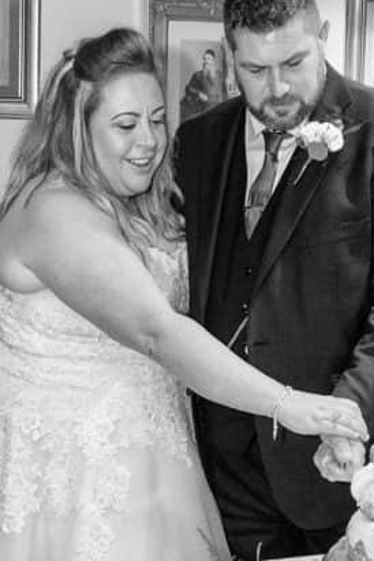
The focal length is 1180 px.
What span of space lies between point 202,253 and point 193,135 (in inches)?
14.5

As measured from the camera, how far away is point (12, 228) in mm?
2525

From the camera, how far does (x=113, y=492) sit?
7.92 ft

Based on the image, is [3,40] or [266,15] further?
[3,40]

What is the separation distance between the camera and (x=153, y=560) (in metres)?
2.40

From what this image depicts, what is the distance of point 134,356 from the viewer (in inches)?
100

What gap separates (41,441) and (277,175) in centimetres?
83

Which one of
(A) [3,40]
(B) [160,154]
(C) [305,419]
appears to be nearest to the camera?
(C) [305,419]

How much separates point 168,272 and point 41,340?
1.08 feet

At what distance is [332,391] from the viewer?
2.69 meters

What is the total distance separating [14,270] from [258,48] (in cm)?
75

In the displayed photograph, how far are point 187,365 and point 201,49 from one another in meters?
3.11

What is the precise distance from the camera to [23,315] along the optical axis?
2546 millimetres

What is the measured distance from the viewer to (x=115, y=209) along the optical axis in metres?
2.52

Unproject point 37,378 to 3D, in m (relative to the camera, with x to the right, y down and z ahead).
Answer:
(-0.32, 0.21, 2.53)

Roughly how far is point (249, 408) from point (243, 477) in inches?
26.3

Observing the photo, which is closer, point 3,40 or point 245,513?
point 245,513

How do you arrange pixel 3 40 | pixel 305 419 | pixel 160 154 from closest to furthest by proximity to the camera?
pixel 305 419
pixel 160 154
pixel 3 40

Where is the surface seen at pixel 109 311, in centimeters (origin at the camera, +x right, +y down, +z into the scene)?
(-15, 6, 234)

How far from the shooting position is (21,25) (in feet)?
15.9

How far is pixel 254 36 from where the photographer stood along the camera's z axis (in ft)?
8.78

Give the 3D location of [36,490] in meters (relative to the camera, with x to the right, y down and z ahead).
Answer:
(-0.31, 0.44, 2.43)

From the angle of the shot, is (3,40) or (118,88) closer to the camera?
(118,88)
